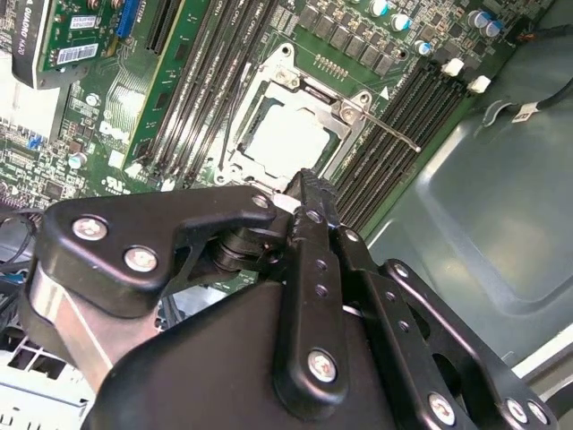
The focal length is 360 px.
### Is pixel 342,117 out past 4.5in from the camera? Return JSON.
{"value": true}

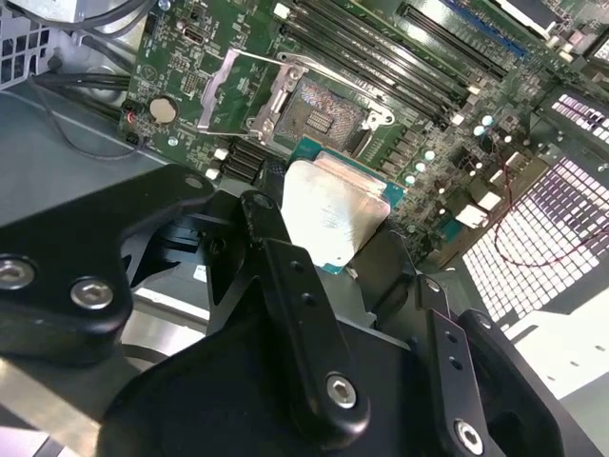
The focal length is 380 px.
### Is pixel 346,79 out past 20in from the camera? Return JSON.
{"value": false}

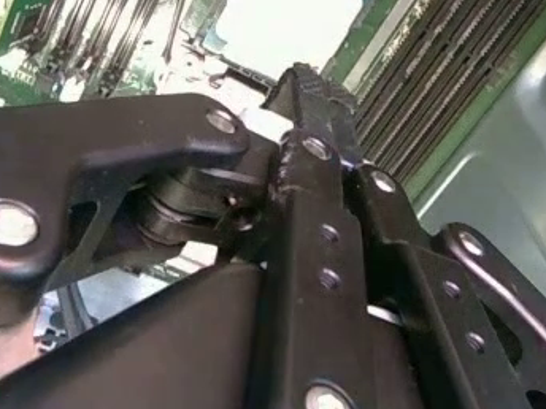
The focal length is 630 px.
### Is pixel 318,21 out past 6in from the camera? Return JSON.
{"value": true}

